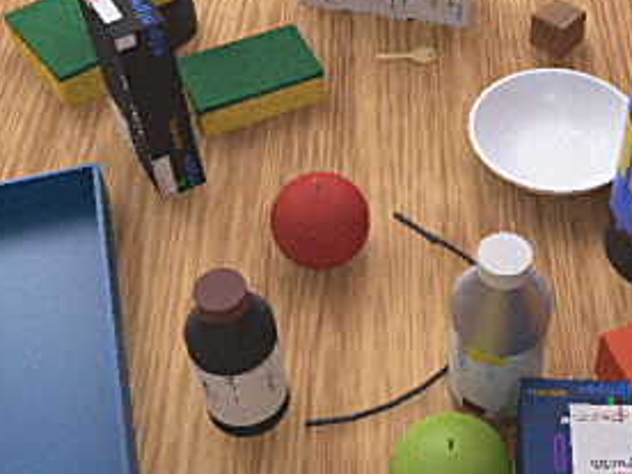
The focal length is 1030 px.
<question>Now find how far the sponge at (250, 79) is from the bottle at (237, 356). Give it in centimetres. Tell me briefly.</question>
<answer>30.6cm</answer>
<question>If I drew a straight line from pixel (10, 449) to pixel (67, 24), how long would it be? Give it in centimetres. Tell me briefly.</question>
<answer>Straight line: 38.2cm.</answer>
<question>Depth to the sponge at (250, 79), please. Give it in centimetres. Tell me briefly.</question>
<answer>About 83.6cm.</answer>
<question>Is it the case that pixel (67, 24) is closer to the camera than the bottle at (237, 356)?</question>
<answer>No.</answer>
